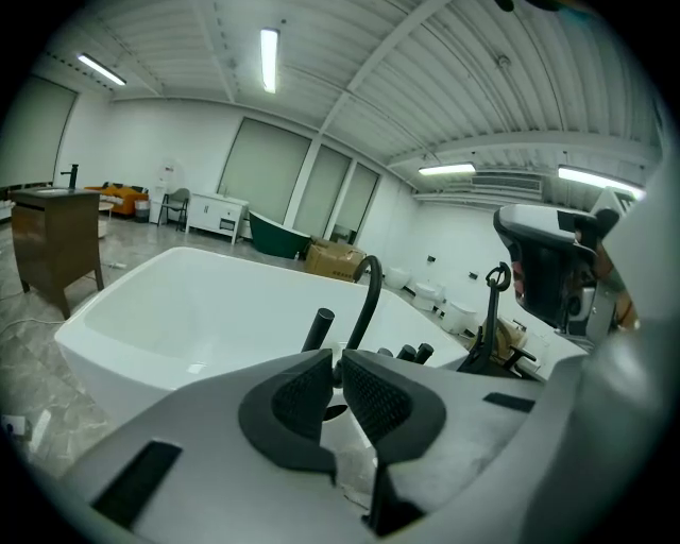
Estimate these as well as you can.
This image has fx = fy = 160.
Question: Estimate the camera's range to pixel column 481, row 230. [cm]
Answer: 269.8

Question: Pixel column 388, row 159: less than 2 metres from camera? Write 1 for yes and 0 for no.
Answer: 0

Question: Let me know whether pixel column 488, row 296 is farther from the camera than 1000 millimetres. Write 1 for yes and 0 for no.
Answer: 1

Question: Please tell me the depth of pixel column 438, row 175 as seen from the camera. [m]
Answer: 3.086

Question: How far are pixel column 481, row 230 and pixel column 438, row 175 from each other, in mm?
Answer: 1579

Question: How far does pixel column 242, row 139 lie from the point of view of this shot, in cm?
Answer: 247.1

